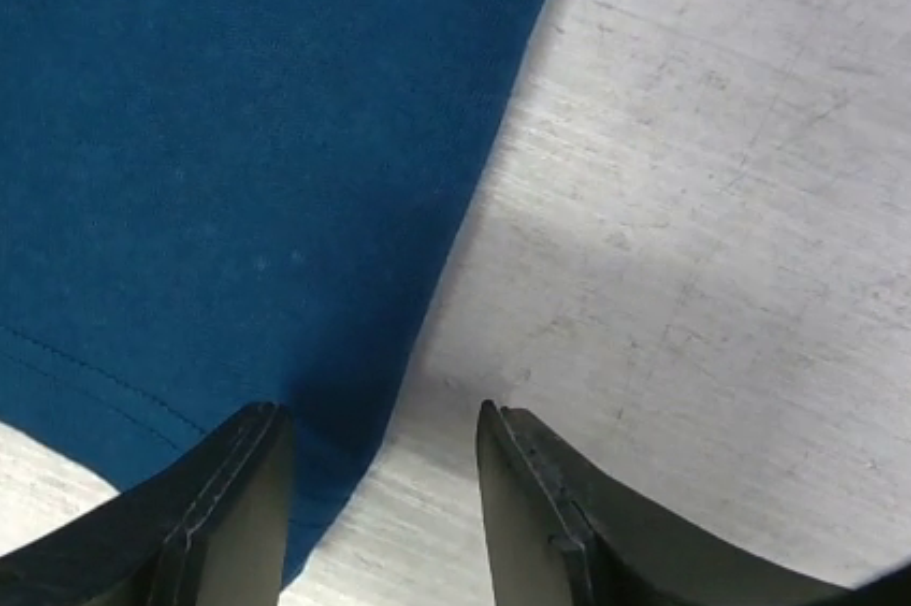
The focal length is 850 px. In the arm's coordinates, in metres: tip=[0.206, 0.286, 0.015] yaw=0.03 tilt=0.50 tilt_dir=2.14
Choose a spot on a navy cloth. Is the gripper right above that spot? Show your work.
Navy cloth: at (106, 93)
Going straight down, the gripper lands at: (381, 389)
Offset right in the image ≈ -0.049 m
Offset up in the image ≈ 0.052 m
Image right, in the arm's axes = (cos(yaw), sin(yaw)) = (cos(0.03), sin(0.03)) = (1.000, 0.030)
Image up, in the arm's axes = (-sin(yaw), cos(yaw)) = (-0.030, 1.000)
Move = offset right × image right + offset up × image up = -0.049 × (1.000, 0.030) + 0.052 × (-0.030, 1.000) = (-0.051, 0.051) m
Goal = tip + move = (0.206, 0.286) + (-0.051, 0.051) = (0.155, 0.337) m
Distance to move = √((-0.051)² + 0.051²) = 0.072 m
Lined up (within 0.02 m)? 0.072 ≥ 0.02, so no
